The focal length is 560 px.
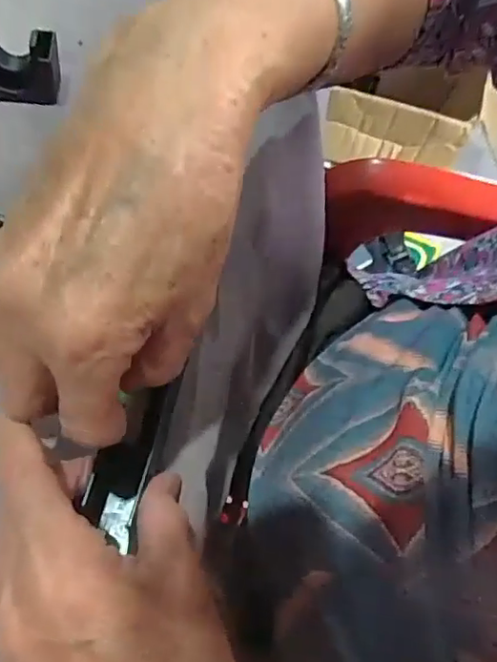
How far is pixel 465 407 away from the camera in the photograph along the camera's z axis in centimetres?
25.3

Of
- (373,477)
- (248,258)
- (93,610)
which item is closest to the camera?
(93,610)

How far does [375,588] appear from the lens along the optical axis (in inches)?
9.55

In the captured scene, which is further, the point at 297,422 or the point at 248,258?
the point at 248,258

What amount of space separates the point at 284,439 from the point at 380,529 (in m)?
0.09

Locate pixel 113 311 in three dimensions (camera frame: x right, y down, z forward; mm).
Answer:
(-39, -5, 156)

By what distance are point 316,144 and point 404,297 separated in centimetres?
10.5

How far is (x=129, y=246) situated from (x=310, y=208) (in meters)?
0.23

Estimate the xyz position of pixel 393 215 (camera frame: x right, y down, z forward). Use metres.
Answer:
(0.091, -0.074, 0.402)

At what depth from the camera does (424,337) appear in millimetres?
308

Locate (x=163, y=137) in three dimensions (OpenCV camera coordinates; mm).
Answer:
(-25, -52, 159)

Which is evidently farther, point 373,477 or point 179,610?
point 373,477

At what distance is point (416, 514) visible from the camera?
241 mm

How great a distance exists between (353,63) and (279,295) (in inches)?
5.85

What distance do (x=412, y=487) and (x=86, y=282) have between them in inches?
6.57

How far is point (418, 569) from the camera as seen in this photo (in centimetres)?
23.3

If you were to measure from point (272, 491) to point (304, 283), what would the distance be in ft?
0.47

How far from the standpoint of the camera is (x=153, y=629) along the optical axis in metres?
0.16

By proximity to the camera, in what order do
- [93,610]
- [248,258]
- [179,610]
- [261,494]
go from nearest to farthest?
[93,610]
[179,610]
[261,494]
[248,258]

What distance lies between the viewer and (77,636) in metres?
0.15

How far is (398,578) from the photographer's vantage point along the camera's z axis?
0.24 m

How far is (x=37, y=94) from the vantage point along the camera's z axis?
0.33m

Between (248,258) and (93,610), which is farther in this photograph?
(248,258)
